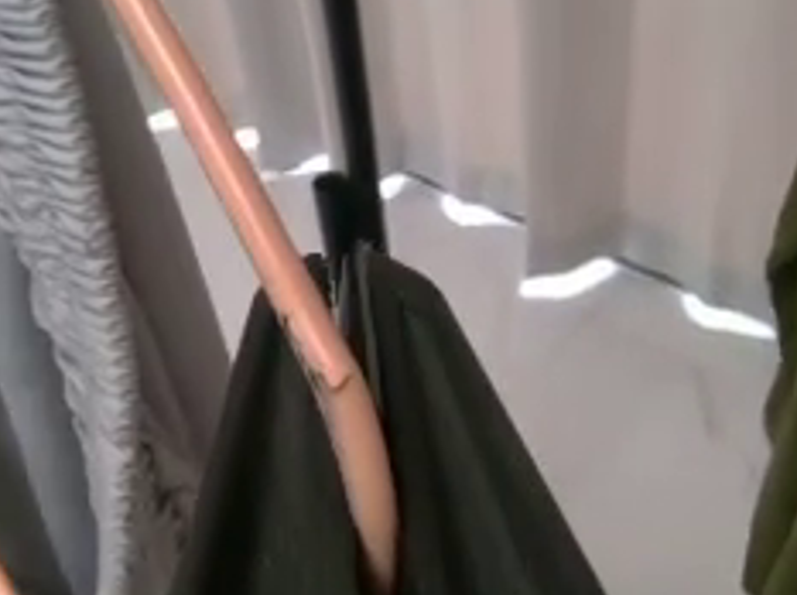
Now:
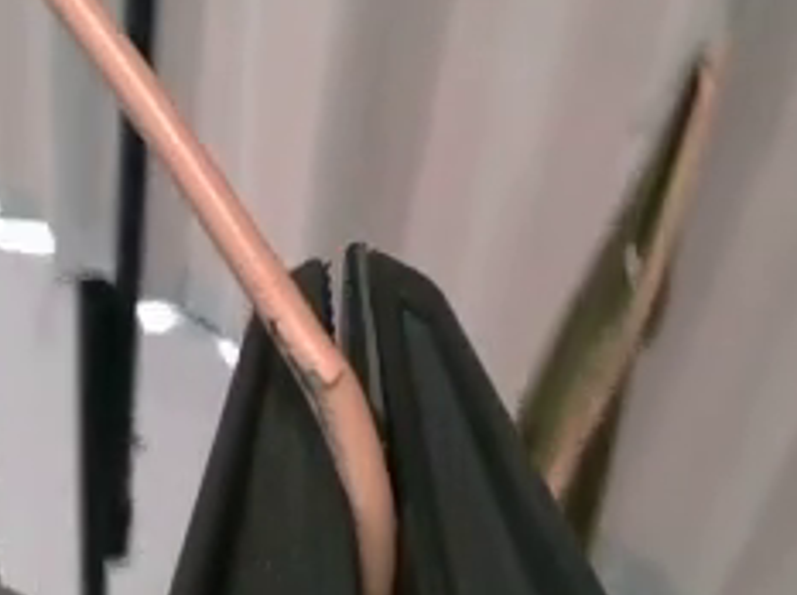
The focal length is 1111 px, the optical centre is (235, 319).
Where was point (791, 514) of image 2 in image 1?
out of view
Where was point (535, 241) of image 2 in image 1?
[786, 23]
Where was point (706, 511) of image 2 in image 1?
out of view
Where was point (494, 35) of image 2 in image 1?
out of view
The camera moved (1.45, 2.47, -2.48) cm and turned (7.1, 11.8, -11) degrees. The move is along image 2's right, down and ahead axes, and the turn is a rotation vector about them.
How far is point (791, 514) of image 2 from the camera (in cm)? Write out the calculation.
In image 1: out of view, so can't triangulate
Depth: about 124.9 cm
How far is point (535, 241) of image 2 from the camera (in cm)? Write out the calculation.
In image 1: (786, 23)
Lens distortion: too large to triangulate
Depth: about 137.0 cm
